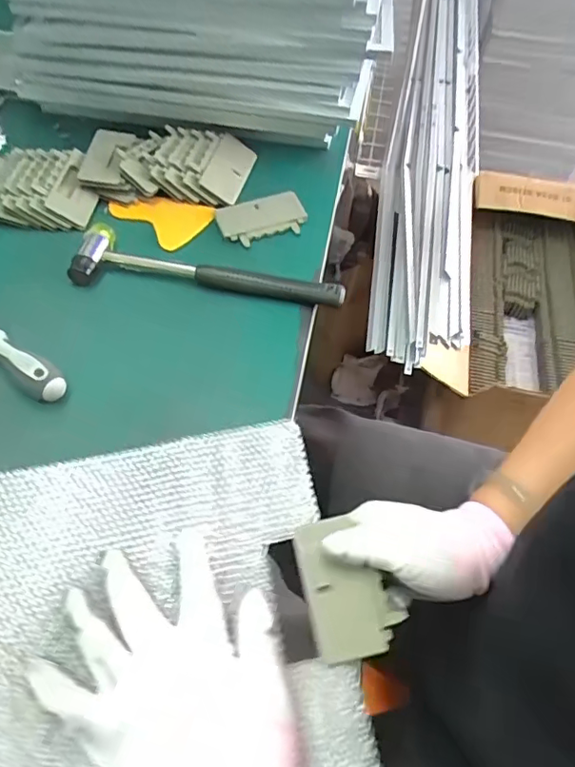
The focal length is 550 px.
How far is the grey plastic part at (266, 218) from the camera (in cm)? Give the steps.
Opposite edges: (219, 231), (304, 208)
Physical span ≈ 8.8 cm
Span in pixels = √((304 − 219)² + (231 − 208)²) = 88 px
Depth = focal length × physical span / span in pixels = 550 × 8.8 / 88 = 55.0 cm
